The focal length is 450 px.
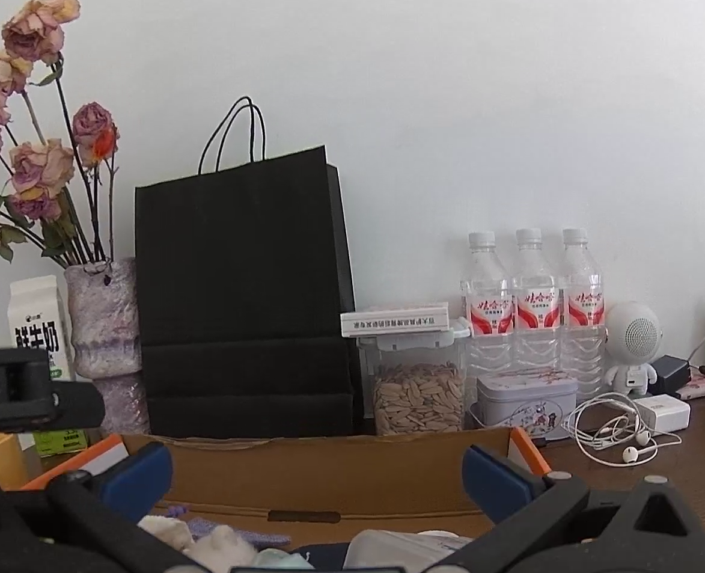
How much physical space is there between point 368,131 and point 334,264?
0.218 m

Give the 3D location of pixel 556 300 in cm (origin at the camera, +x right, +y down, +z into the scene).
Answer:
(24.5, 1.1, 49.9)

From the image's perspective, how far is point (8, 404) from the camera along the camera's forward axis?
0.085 metres

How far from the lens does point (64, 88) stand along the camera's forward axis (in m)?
0.622

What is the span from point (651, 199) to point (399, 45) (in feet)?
1.342

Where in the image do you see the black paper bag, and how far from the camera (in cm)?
(246, 304), 47.6 cm

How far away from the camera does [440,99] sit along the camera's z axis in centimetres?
55.7

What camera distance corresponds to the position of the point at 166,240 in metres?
0.493

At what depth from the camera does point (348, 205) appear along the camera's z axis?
572mm

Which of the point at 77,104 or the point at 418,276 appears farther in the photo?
the point at 77,104

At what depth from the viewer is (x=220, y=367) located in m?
0.480

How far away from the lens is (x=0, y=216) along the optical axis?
1.605ft

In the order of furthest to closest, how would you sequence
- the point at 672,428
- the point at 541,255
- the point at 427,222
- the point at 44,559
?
the point at 427,222, the point at 541,255, the point at 672,428, the point at 44,559

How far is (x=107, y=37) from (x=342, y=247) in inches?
23.31

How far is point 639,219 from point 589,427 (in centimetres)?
30.7

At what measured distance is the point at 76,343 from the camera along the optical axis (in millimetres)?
490

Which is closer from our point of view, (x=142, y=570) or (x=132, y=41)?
(x=142, y=570)

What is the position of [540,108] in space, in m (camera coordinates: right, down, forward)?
(0.258, -0.249, 0.541)
